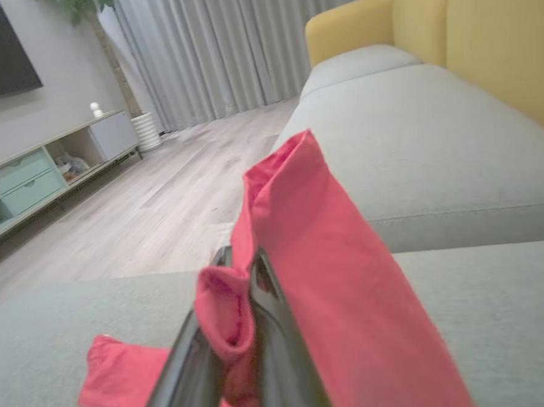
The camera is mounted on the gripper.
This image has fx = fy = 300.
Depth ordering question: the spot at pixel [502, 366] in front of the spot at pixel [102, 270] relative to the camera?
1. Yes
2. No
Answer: 1. Yes
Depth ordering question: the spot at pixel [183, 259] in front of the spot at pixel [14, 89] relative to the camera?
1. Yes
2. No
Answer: 1. Yes
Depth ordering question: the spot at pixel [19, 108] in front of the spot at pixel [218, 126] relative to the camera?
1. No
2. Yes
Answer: 2. Yes
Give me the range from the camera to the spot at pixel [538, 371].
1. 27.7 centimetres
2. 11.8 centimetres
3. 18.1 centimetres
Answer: 3. 18.1 centimetres
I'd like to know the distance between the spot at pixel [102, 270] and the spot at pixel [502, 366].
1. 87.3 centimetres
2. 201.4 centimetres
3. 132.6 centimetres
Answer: 3. 132.6 centimetres
